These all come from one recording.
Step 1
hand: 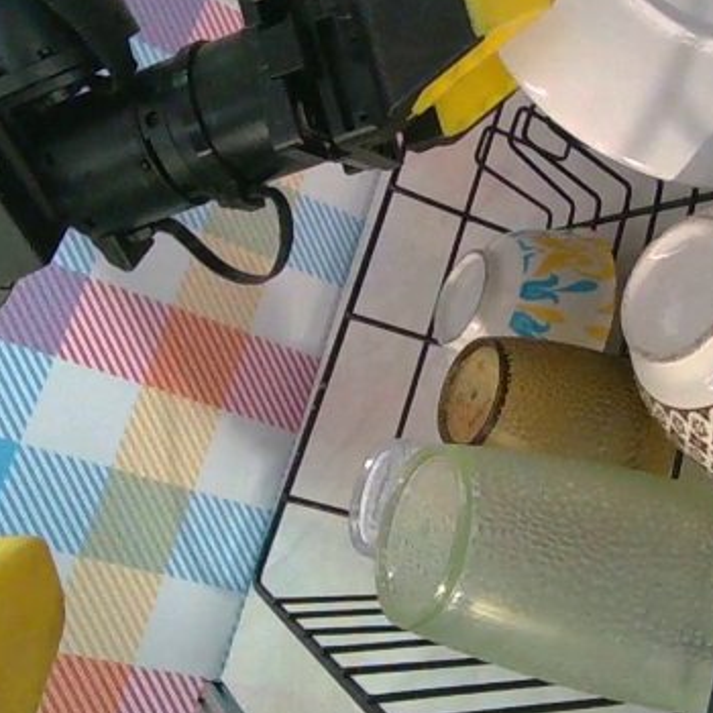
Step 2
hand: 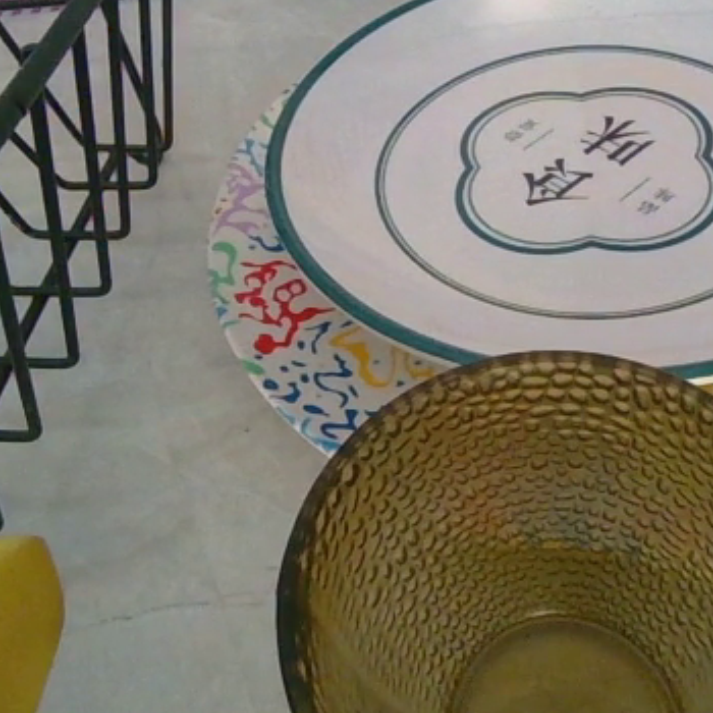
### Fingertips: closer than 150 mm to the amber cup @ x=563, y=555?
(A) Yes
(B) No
(A) Yes

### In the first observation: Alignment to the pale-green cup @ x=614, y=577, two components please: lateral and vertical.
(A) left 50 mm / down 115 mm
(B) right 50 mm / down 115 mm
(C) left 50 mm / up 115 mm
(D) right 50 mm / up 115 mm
(B) right 50 mm / down 115 mm

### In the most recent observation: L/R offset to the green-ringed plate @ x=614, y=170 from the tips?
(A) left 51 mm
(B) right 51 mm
(B) right 51 mm

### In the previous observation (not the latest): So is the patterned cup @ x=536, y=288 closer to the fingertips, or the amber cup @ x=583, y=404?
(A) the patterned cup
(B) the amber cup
(B) the amber cup

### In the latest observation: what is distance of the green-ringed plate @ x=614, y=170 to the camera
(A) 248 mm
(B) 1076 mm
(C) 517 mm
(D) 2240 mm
(A) 248 mm

